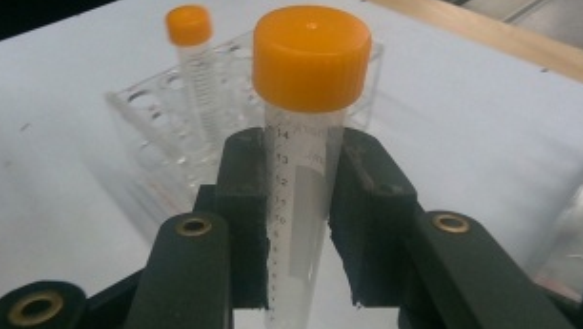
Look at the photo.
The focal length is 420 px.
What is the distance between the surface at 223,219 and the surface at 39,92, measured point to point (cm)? Approximately 35.0 centimeters.
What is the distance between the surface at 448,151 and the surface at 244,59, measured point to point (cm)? Approximately 15.9 centimeters.
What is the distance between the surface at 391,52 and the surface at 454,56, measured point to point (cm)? Approximately 5.8 centimeters.
